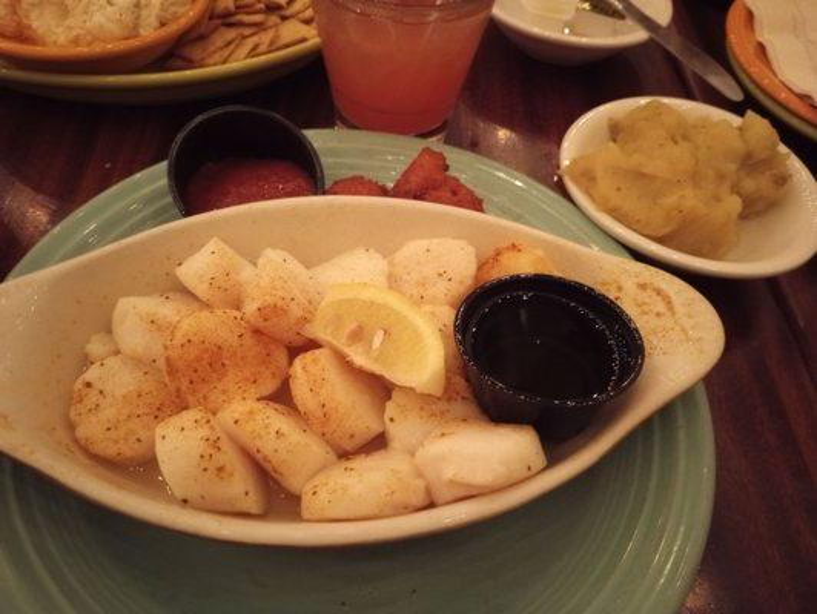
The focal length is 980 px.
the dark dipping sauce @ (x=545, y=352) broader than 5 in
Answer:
no
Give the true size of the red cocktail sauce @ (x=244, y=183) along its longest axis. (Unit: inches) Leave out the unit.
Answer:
2.1
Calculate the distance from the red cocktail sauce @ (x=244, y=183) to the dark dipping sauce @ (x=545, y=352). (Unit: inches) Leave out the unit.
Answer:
6.0
